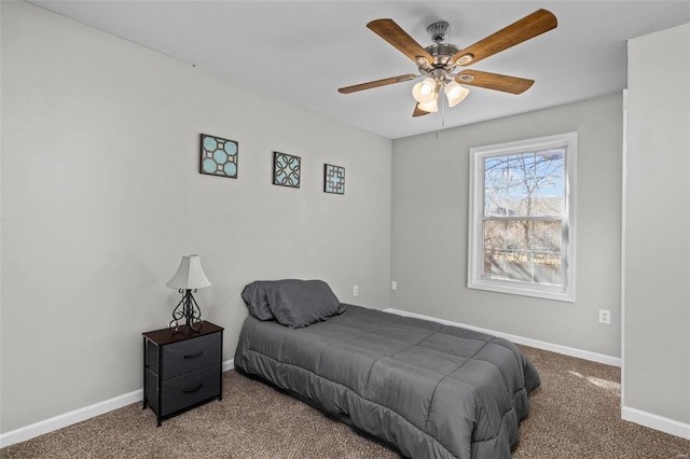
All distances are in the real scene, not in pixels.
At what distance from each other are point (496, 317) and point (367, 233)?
71.0 inches

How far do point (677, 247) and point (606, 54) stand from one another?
55.1 inches

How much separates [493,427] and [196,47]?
2.98 m

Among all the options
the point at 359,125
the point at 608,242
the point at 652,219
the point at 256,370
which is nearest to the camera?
the point at 652,219

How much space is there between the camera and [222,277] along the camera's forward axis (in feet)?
9.48

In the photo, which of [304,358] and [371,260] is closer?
[304,358]

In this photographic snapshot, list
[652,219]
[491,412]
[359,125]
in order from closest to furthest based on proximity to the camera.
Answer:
[491,412] → [652,219] → [359,125]

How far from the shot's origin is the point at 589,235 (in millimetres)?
3266

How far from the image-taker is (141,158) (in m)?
2.43

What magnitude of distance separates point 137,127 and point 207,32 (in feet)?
2.69

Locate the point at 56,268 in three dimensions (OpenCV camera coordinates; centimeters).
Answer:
(-175, 24, 207)

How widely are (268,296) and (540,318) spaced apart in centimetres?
279

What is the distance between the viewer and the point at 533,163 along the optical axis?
3.71 metres

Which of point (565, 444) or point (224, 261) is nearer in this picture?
point (565, 444)

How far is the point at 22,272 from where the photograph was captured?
195cm

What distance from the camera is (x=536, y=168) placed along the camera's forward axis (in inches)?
145

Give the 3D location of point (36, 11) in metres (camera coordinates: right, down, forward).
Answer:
(-1.80, -1.27, 1.99)

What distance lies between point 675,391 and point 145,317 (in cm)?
352

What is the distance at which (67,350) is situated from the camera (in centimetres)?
212

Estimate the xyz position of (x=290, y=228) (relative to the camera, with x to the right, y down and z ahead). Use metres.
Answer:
(-0.55, -0.01, 3.47)

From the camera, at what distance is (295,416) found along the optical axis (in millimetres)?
2262

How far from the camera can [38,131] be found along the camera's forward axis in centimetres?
201

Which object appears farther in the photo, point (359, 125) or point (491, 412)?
point (359, 125)
